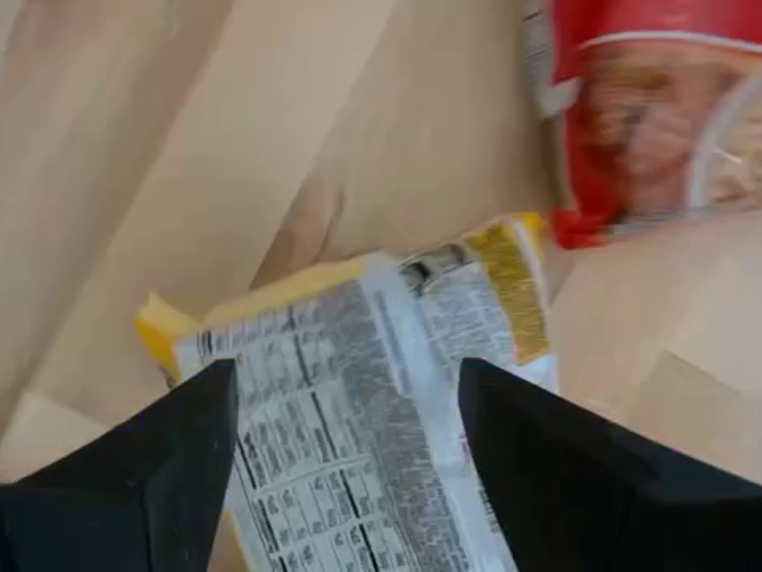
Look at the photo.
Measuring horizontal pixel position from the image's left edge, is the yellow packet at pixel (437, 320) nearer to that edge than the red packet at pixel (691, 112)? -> yes
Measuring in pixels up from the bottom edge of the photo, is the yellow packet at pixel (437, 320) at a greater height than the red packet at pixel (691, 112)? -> no
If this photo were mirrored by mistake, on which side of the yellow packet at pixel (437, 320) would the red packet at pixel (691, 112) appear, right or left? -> left
